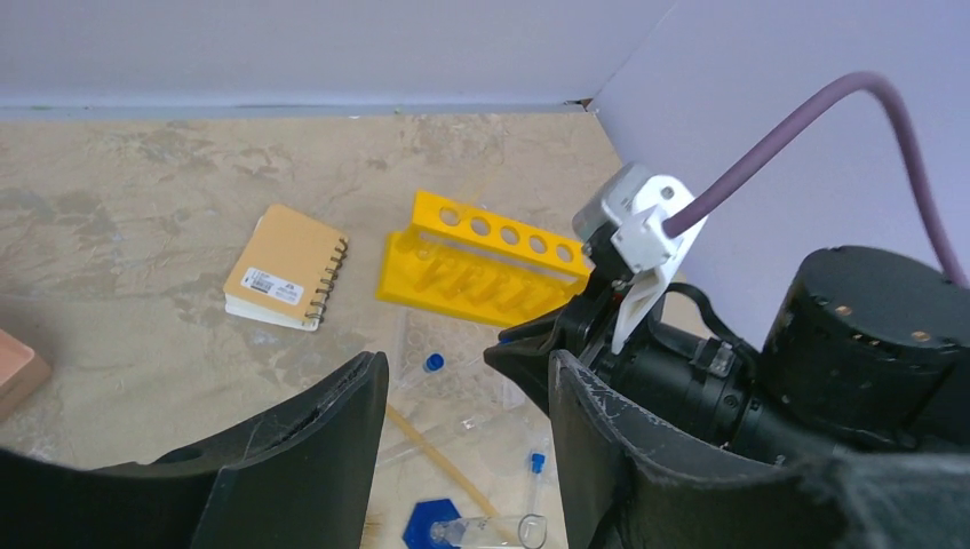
To extend this photo's scene beyond the gripper, continuing away from the spiral notebook, should I add canvas on the left or right edge?
A) right
B) left
A)
In the camera's view, would moving the gripper a little to the right bring it sideways nearer to the spiral notebook?
A) no
B) yes
A)
